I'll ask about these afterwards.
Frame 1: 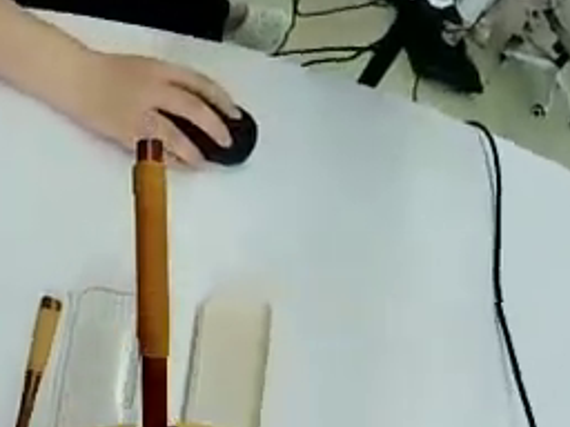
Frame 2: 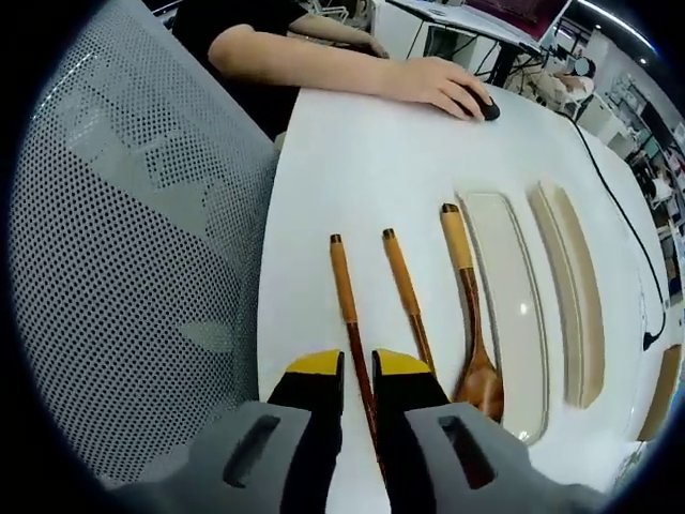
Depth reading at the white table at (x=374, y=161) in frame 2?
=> It's about 19.2 centimetres away.
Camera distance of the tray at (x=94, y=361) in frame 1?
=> Close to 29.9 centimetres.
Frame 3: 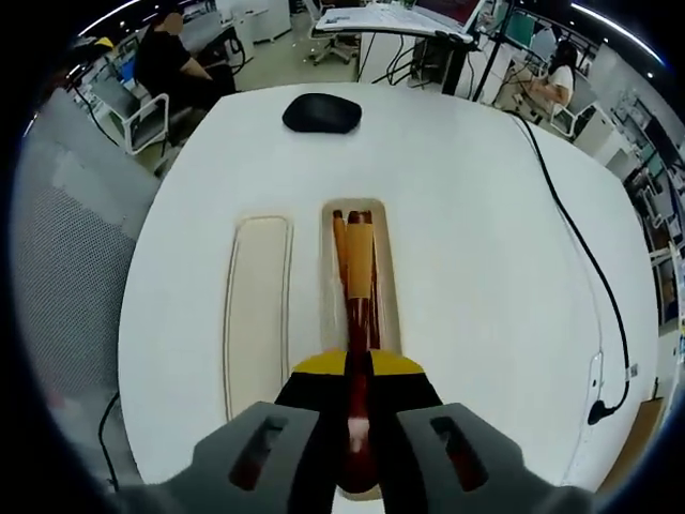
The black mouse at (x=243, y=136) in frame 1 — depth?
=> 40.1 centimetres from the camera.
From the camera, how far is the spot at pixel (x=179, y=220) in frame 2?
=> Roughly 11.3 centimetres from the viewpoint.
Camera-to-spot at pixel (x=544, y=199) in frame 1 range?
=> 56.4 centimetres from the camera.
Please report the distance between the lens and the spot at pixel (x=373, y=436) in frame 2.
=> That's 11.0 centimetres.
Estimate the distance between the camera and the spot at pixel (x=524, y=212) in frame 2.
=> Approximately 17.6 centimetres.
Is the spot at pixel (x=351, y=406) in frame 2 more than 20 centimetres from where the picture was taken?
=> No
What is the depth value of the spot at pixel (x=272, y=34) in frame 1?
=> Roughly 107.5 centimetres from the viewpoint.
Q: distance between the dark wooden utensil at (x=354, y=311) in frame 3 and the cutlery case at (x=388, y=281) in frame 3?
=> Approximately 5.2 centimetres.
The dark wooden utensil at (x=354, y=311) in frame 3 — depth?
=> The depth is 12.8 centimetres.
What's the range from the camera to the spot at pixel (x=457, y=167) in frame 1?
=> I'd estimate 51.8 centimetres.
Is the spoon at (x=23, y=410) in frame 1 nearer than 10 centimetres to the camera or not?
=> No
